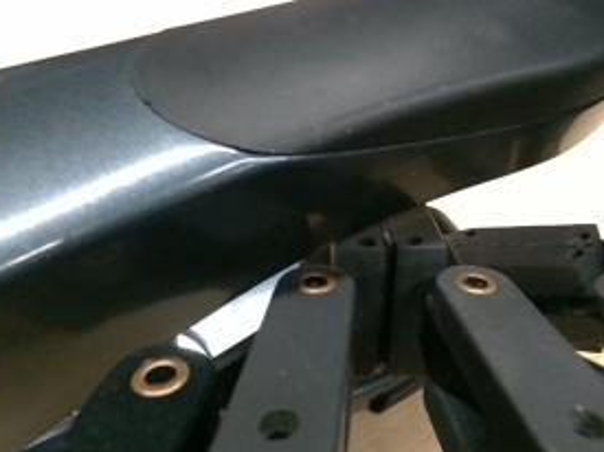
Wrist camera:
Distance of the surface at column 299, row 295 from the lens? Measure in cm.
7.0
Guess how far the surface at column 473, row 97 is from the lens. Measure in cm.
6.1
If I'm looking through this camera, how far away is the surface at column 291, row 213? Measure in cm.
6.0
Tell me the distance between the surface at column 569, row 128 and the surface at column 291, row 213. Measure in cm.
4.9
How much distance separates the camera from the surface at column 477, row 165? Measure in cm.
7.0
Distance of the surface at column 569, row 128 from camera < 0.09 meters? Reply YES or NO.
YES
